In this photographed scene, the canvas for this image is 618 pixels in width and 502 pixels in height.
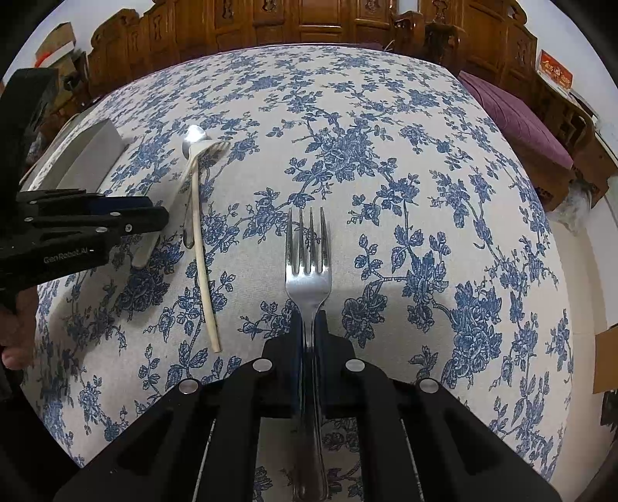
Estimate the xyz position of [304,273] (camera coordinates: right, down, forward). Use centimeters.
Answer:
(-0.1, 0.8, 13.8)

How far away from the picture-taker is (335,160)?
18.8cm

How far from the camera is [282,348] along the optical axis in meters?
0.09

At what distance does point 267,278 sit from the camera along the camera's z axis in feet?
0.47

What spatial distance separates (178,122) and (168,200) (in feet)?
0.49

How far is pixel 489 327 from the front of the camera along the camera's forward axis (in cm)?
12.0

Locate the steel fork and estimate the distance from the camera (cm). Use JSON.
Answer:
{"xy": [308, 267], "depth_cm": 14.0}

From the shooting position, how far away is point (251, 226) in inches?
6.33

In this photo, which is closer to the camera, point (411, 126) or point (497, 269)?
point (497, 269)

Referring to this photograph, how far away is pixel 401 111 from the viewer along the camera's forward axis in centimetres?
23.0

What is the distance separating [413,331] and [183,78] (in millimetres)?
595

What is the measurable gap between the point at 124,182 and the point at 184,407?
0.26 metres

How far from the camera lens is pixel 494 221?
15.7cm

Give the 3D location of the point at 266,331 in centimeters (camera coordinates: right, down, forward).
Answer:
(-2.3, 4.0, 12.9)

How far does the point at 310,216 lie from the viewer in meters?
0.16

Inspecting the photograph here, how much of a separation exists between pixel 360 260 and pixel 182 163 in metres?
0.19

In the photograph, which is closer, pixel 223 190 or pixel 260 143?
pixel 223 190
